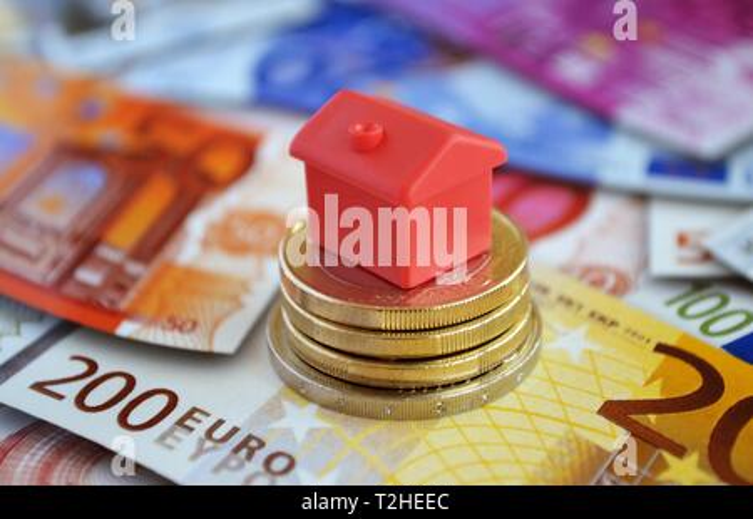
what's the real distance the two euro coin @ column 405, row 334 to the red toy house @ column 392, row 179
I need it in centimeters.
1.5 cm
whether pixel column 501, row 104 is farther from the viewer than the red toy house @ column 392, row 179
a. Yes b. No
a
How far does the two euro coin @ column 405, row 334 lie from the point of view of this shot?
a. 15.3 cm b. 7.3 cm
a
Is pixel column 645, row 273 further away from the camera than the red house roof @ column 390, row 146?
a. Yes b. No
a
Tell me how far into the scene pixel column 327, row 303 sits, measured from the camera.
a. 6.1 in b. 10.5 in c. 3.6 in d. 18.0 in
a
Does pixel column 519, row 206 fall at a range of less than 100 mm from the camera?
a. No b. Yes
a
